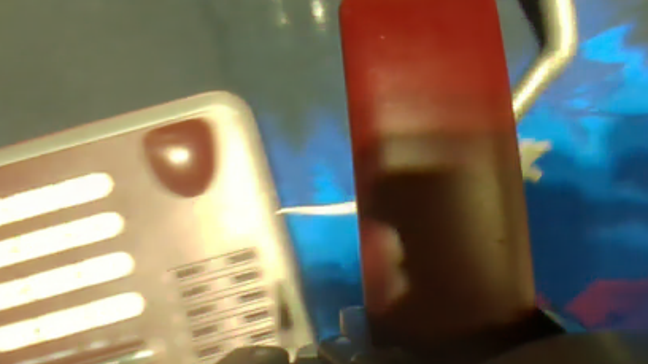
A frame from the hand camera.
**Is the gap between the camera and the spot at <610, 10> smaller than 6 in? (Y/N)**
N

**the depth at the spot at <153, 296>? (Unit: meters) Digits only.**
0.323

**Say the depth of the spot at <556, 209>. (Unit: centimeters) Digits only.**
35.4

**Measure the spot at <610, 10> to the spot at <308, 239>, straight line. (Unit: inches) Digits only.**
7.2

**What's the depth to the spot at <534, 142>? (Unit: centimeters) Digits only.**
34.9

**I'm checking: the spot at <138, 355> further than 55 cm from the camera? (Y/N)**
N

